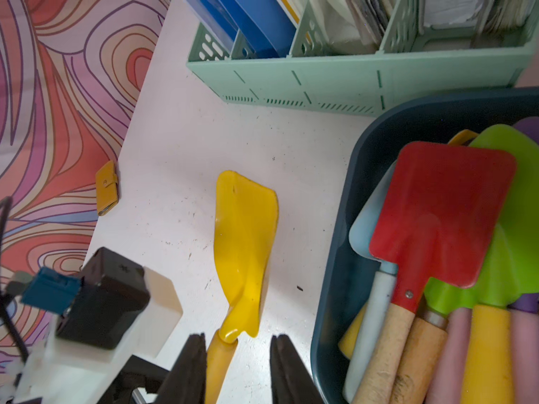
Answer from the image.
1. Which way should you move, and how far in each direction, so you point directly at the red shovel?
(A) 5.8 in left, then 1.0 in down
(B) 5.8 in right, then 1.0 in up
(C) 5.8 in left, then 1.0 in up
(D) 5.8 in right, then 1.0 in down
B
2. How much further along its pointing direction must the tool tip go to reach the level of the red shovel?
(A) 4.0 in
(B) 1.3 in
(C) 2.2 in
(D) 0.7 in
A
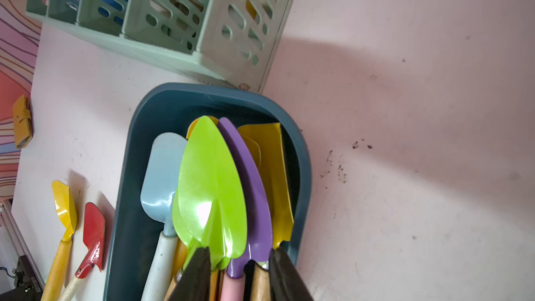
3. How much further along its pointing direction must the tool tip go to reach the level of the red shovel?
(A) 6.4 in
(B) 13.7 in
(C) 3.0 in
A
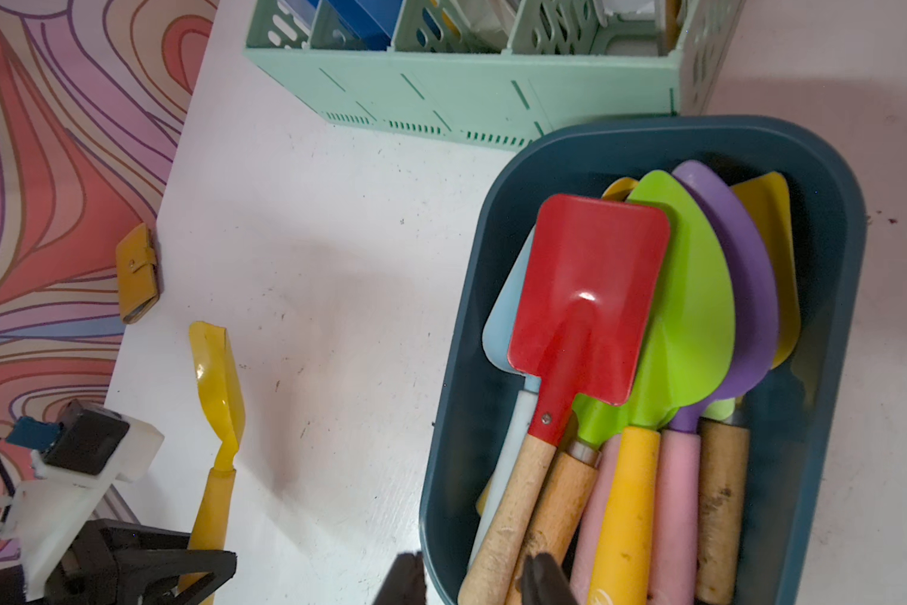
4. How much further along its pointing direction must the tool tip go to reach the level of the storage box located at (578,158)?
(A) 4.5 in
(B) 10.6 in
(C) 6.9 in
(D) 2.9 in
C
